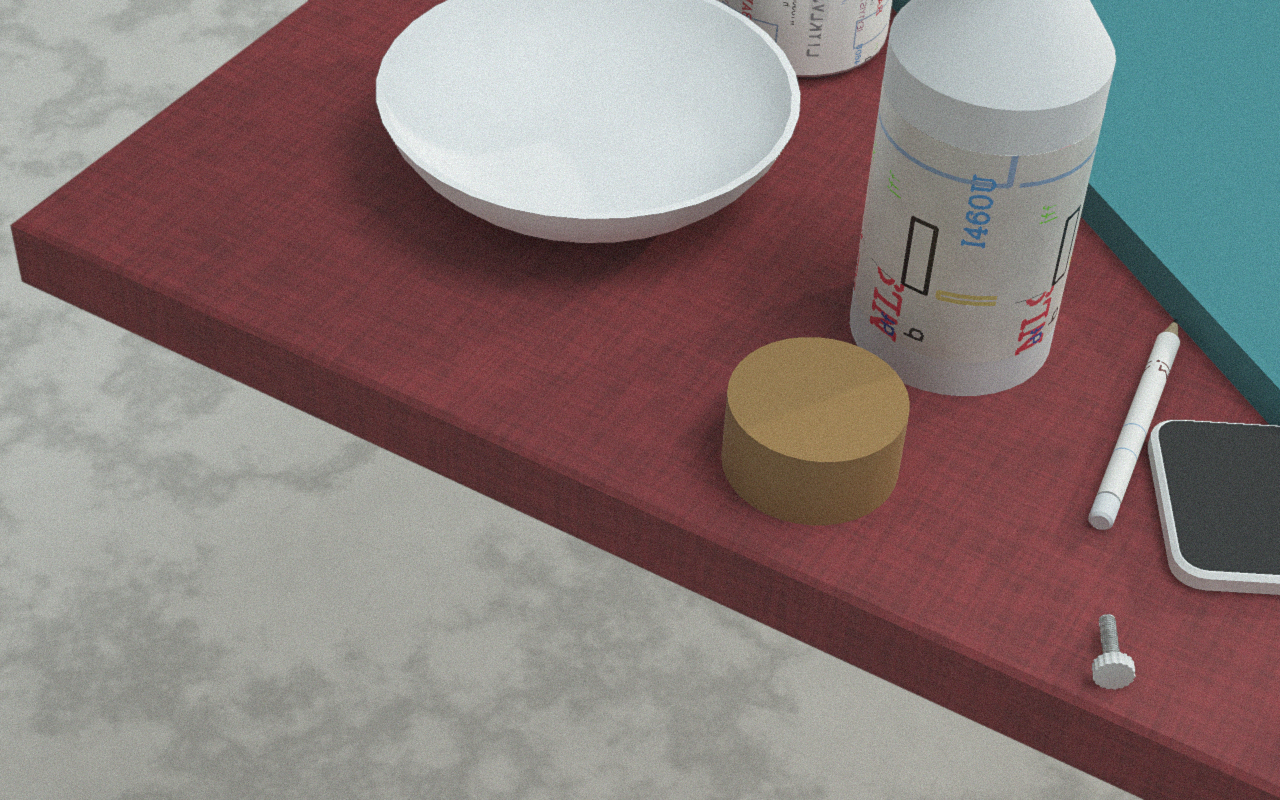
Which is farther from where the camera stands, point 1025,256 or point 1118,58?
point 1118,58

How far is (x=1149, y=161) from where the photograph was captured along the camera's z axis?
806 mm

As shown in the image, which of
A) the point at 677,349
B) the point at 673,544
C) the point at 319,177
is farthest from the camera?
the point at 319,177

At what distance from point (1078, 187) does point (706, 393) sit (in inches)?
5.37

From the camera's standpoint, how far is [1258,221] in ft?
2.566

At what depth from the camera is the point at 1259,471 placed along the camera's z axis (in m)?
0.680

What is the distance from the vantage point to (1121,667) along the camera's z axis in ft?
2.021

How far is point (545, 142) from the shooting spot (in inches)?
31.41

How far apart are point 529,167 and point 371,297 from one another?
0.087 m

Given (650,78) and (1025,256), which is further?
(650,78)

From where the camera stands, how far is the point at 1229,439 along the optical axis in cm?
69.0

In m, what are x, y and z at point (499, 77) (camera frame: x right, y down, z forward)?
(-0.053, -0.122, 0.814)

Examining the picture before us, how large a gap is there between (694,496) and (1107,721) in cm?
14.3

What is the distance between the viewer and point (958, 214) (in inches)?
26.07

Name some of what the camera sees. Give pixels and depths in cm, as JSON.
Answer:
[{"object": "cylinder", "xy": [814, 430], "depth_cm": 65.7}, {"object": "bolt", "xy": [1112, 660], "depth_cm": 61.6}]

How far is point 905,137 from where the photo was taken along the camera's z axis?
659 mm

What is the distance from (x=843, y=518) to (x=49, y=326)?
1.129 m

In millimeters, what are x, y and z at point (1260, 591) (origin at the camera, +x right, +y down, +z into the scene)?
(187, 58, 650)
